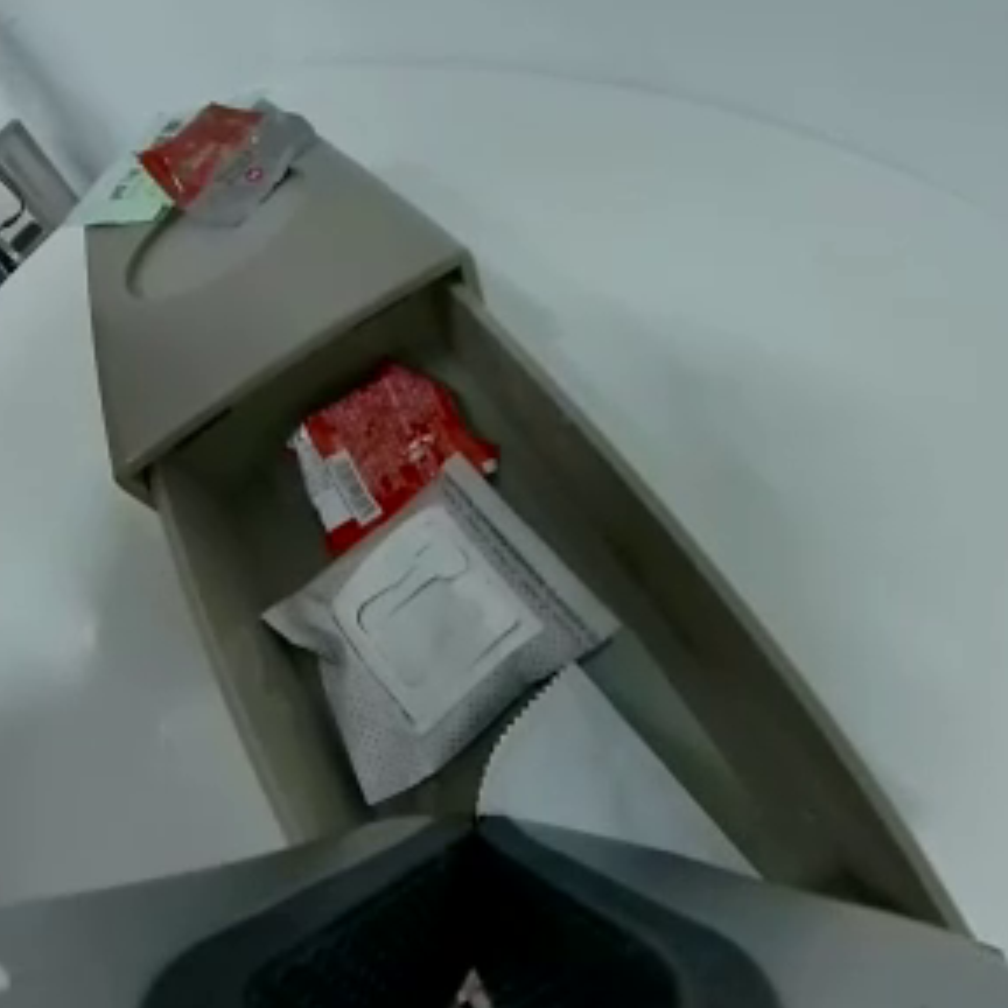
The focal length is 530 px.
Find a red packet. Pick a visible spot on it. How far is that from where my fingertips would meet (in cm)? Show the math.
Where the fingertips would meet: pixel (458, 802), depth ≈ 10.7 cm
Red packet: pixel (383, 449), depth ≈ 16.9 cm
Ahead = object depth - fingertip depth = 16.9 - 10.7 = 6.2 cm
Right of the fingertips ≈ -2.9 cm
Down from the fingertips ≈ -8.8 cm
Total distance = √(ahead² + right² + down²) = √(6.2² + (-2.9)² + (-8.8)²) = 11.1 cm
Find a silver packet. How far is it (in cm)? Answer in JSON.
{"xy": [425, 614], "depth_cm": 14.7}
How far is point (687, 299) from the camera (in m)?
0.202
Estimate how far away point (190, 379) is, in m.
0.135
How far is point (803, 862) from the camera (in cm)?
11.6
